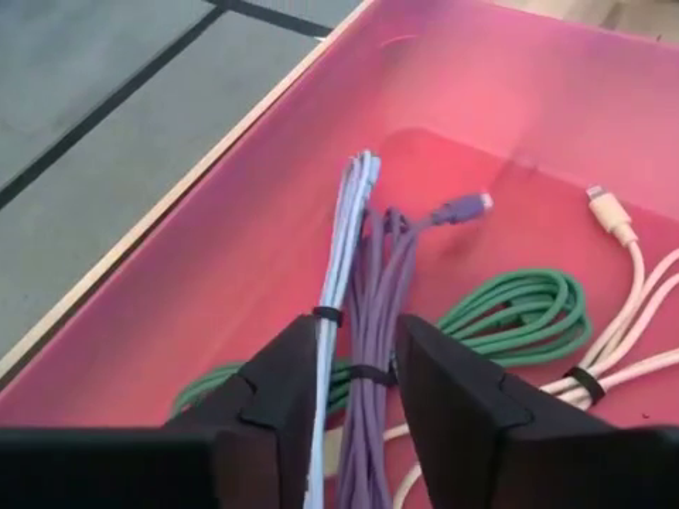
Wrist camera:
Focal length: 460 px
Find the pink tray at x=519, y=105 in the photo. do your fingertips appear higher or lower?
lower
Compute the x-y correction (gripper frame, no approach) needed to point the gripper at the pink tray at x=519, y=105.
right by 7.6 centimeters, up by 5.1 centimeters
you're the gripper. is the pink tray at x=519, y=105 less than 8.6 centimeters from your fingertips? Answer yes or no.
no
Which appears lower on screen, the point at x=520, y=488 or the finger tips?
the point at x=520, y=488
